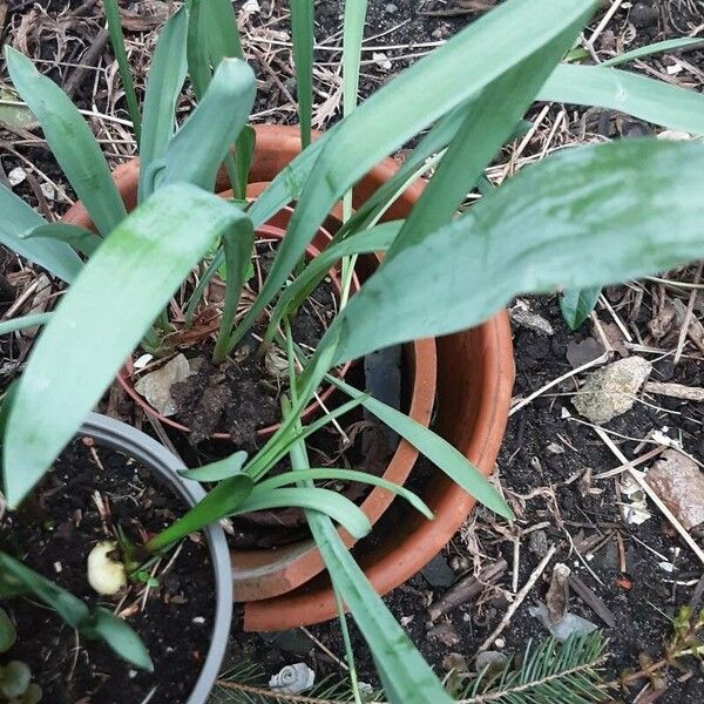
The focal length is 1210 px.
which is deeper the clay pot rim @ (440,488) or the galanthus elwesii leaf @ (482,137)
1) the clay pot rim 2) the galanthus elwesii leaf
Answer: 1) the clay pot rim
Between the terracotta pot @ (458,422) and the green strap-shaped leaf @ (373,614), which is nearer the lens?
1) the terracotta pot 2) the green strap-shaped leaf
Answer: 2) the green strap-shaped leaf
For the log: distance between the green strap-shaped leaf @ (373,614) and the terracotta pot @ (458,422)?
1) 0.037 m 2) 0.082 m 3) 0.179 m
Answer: 3) 0.179 m
